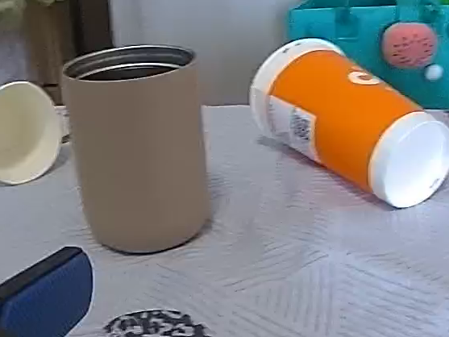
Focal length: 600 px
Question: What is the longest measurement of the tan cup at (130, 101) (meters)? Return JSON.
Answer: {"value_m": 0.114}

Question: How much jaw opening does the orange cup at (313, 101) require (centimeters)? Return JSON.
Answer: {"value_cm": 6.7}

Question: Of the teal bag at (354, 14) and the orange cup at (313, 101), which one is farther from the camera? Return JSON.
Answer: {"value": "teal bag"}

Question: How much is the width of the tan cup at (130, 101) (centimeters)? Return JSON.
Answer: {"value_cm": 6.9}

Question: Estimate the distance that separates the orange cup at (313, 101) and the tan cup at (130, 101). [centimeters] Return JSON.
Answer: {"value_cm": 14.4}

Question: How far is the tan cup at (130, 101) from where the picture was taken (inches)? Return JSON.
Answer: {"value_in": 11.2}

